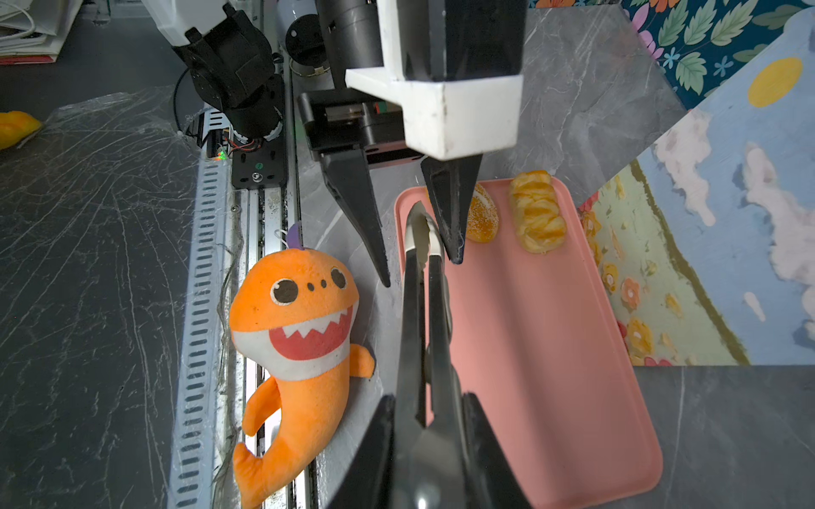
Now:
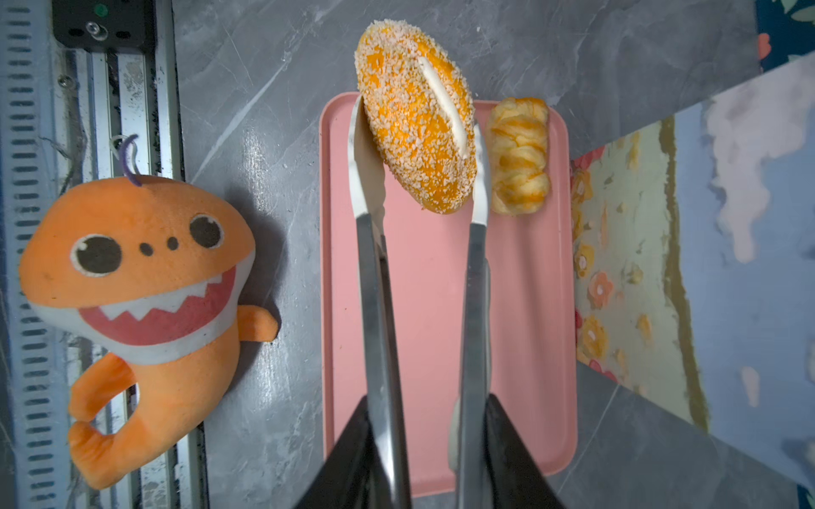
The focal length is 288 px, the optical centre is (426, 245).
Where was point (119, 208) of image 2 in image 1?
[295, 263]
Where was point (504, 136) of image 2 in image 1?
[524, 196]
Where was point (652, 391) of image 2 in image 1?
[700, 355]
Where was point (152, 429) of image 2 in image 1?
[293, 446]
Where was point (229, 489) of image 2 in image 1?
out of view
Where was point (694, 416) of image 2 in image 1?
[736, 357]
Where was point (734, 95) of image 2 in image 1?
[665, 137]
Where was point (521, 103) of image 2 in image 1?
[530, 174]
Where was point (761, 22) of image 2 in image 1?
[685, 102]
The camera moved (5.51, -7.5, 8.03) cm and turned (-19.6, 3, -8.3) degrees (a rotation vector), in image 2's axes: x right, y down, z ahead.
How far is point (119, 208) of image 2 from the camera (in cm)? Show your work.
Same point in image 1: (295, 263)
Lens distortion: small
Corrected for the turn = (295, 263) rotated by (19.6, -3, 8.3) degrees = (275, 139)
Disparity in x = 275 − 119 = 156 px
Pixels from centre = 275 − 426 = -151 px
Depth = (focal length × move right − pixels from centre × move ahead) ÷ disparity = (288 × 5.51 − (-151) × 8.03) ÷ 156 = (1586.88 − (-1212.53)) ÷ 156 = 2799.41 ÷ 156 = 17.9 cm
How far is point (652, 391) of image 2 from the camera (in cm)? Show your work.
Same point in image 1: (700, 355)
Lens distortion: small
Corrected for the turn = (700, 355) rotated by (19.6, -3, 8.3) degrees = (642, 281)
Disparity in y = 281 − 391 = -110 px
Pixels from centre = 281 − 245 = 36 px
Depth = (focal length × move down − pixels from centre × move ahead) ÷ disparity = (288 × (-7.5) − 36 × 8.03) ÷ (-110) = (-2160 − 289.08) ÷ (-110) = -2449.08 ÷ (-110) = 22.3 cm
